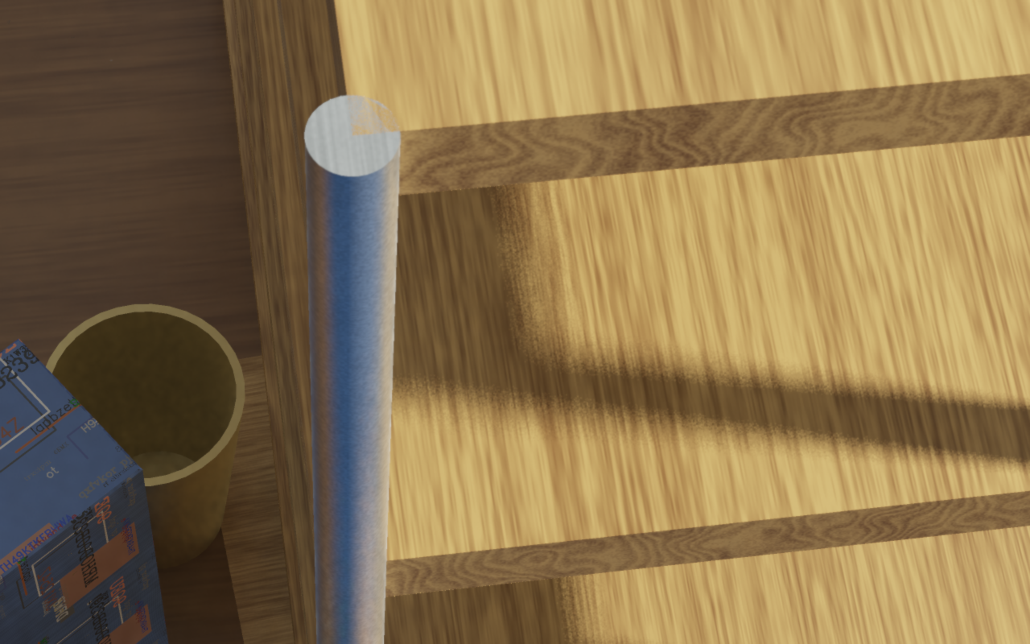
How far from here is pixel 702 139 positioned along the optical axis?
0.41 metres

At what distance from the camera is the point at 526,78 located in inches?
15.71

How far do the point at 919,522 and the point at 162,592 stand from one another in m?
0.53

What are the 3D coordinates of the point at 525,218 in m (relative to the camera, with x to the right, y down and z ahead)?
(0.002, -0.021, 0.563)

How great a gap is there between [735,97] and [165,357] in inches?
24.38

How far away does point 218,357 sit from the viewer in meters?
0.98

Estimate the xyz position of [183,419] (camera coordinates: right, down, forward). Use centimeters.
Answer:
(-12.2, 3.6, 102.8)

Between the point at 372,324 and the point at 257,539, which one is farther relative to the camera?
the point at 257,539

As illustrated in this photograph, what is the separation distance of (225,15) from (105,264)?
0.379ft

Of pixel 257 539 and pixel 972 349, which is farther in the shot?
pixel 257 539

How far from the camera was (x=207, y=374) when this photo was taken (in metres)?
0.99

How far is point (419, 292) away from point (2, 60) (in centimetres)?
61.7

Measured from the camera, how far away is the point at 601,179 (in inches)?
22.39

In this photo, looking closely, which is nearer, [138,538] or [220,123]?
[138,538]

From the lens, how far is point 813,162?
1.881 feet

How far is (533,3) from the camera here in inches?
15.95

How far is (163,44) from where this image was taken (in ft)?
3.74
